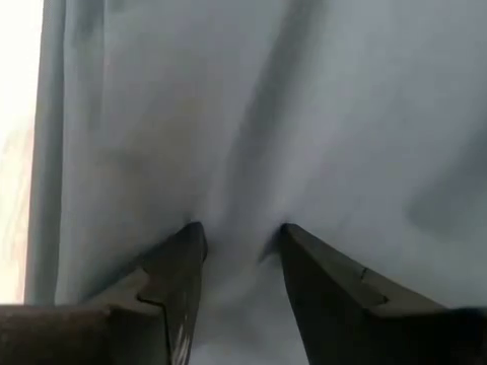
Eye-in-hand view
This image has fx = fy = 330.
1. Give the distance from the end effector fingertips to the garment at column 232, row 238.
0.3cm
